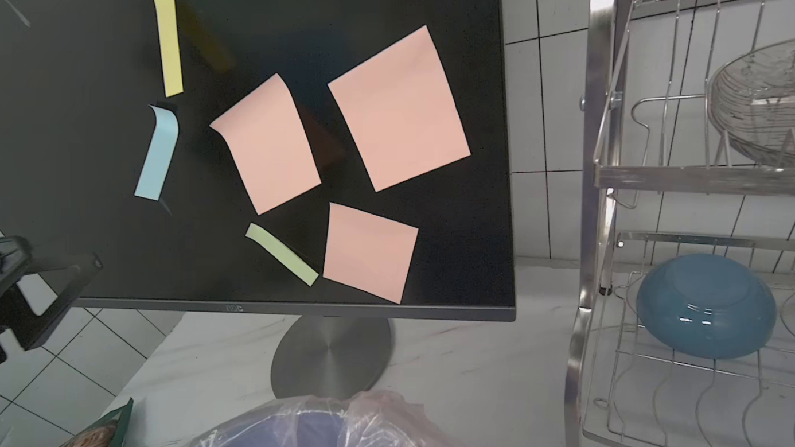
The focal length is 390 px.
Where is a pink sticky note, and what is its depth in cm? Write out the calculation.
Pixel: (394, 98)
Edge pixels: (350, 129), (449, 90)
Size in pixels = sqrt((449 - 350)^2 + (129 - 90)^2) = 106 px
True size ≈ 7.6 cm
Distance = focal length * true size / size in pixels = 390 * 7.6 / 106 = 28.0 cm
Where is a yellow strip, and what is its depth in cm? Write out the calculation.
Pixel: (257, 232)
Edge pixels: (248, 227), (316, 280)
Size in pixels = sqrt((316 - 248)^2 + (280 - 227)^2) = 86 px
True size ≈ 7.8 cm
Distance = focal length * true size / size in pixels = 390 * 7.8 / 86 = 35.4 cm
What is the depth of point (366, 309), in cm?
38.6
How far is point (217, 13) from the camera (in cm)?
25.9
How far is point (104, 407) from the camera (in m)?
0.756
